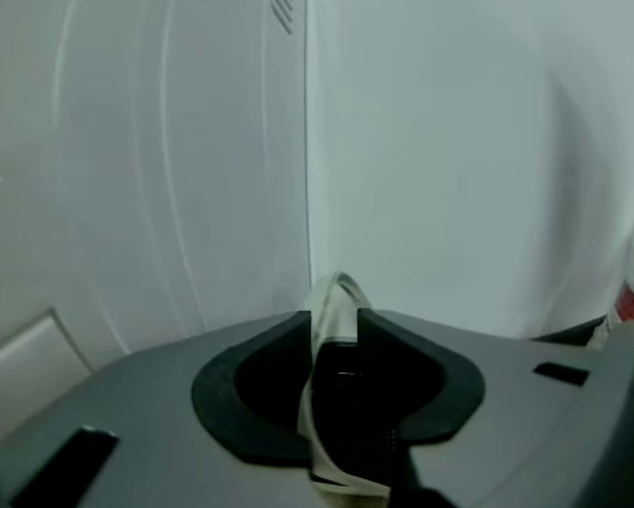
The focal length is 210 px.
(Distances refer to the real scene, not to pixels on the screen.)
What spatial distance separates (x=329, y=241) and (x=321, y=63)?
219mm

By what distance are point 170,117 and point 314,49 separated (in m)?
0.211

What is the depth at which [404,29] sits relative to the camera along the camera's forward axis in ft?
0.438

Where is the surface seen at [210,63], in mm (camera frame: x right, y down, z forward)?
(-56, -90, 70)

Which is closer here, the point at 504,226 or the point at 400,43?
the point at 400,43

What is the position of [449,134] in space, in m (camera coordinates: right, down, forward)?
(0.151, -0.131, 0.180)

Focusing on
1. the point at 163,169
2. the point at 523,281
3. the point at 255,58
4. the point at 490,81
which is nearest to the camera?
the point at 163,169

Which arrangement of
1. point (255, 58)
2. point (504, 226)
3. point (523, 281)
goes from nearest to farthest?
point (255, 58) < point (504, 226) < point (523, 281)

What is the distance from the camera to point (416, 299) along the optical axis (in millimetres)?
285

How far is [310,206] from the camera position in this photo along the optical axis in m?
0.254

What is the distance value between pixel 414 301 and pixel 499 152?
234mm

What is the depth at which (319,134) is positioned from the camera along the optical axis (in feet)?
0.691

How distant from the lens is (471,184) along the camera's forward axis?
0.199 metres

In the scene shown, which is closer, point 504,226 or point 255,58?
point 255,58

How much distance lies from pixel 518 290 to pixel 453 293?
12.0 cm

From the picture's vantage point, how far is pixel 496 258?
0.233 metres

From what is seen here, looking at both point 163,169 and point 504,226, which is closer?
point 163,169

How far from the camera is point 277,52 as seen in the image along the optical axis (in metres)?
0.118

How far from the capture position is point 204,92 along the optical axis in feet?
0.243

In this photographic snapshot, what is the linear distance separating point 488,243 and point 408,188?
0.460 feet

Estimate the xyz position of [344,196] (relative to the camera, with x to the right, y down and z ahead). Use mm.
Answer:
(32, -69, 238)

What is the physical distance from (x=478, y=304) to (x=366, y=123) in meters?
0.313

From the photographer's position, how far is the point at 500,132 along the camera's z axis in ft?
0.532
